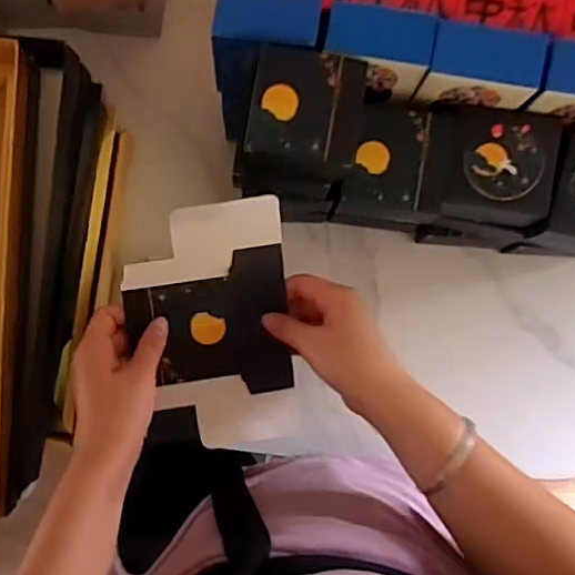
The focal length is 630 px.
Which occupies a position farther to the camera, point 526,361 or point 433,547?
point 526,361

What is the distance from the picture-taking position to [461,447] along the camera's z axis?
1.416ft

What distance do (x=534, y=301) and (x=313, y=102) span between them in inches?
13.11

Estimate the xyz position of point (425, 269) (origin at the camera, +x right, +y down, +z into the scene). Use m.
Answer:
(0.140, -0.016, 0.681)

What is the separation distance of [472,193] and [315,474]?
274mm

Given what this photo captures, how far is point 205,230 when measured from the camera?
0.48 m

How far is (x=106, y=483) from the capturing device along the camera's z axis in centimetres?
42.5

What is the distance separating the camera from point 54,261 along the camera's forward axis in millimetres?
567

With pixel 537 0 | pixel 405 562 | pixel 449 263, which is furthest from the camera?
pixel 449 263

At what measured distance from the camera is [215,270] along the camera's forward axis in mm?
493

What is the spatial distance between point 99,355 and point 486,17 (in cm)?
41.9

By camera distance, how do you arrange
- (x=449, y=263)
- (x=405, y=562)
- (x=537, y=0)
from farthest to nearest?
(x=449, y=263)
(x=537, y=0)
(x=405, y=562)

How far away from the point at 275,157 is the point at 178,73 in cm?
24.3

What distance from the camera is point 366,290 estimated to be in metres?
0.68

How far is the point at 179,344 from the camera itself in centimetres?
49.9

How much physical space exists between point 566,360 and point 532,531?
0.31 metres

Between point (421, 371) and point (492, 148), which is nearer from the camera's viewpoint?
point (492, 148)

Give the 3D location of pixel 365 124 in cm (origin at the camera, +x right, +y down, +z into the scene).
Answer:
(6.3, -13.6, 55.6)

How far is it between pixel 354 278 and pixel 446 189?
0.15m

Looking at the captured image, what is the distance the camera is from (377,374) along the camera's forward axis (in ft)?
1.49

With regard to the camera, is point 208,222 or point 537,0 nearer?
point 208,222

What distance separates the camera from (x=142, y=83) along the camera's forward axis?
26.93 inches

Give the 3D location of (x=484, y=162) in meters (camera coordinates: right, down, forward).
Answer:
(0.161, -0.102, 0.560)
